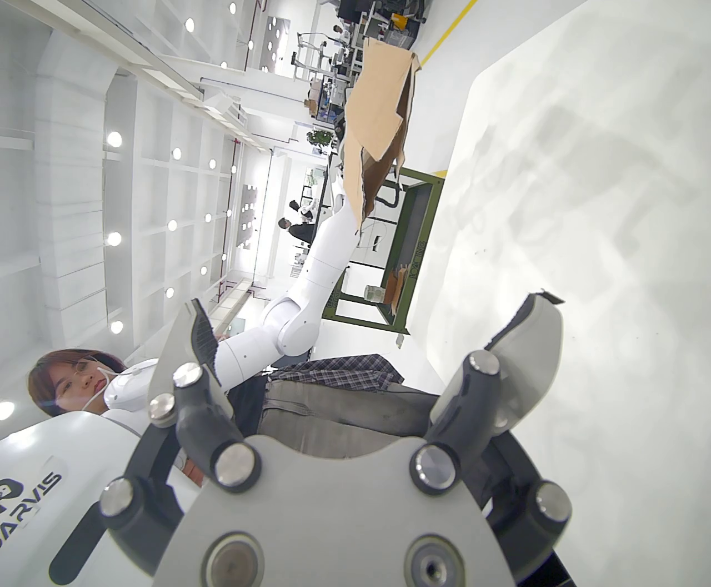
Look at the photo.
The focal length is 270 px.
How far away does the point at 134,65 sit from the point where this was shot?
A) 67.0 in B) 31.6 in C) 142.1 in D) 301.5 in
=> C
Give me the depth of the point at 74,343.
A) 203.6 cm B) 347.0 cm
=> B
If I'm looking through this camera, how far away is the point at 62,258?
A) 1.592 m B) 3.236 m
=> B
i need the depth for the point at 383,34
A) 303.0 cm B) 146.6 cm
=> A
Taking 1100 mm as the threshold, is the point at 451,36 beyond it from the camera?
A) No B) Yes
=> B
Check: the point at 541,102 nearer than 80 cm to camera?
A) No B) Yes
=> B
